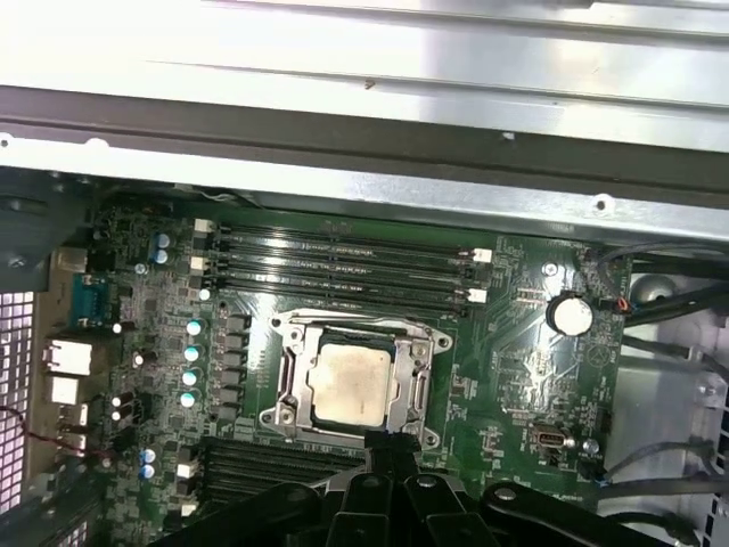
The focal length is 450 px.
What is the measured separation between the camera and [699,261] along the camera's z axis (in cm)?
25.5

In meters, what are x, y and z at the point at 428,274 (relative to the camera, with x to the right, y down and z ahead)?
(0.036, -0.003, 0.249)

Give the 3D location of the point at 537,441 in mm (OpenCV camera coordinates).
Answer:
(96, 91, 250)

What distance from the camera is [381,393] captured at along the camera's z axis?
0.248 m

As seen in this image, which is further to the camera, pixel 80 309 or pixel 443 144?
pixel 80 309

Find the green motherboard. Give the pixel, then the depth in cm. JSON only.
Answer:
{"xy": [512, 377], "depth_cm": 25.1}

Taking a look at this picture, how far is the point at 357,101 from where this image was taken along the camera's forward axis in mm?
273

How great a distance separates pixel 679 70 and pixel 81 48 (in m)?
0.352

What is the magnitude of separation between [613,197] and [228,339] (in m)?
0.211

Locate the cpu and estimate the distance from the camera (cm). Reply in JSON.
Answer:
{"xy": [351, 382], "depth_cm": 24.9}

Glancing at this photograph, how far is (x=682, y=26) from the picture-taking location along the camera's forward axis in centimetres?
24.0

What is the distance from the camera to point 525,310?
249 mm

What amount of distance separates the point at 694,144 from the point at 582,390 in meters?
0.185

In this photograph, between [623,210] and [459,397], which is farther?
[459,397]

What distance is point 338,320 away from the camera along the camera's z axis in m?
0.252

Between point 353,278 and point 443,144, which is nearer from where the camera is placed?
point 443,144

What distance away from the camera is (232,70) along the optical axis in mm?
274

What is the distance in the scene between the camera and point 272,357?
0.259 meters

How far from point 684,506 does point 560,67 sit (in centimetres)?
26.4
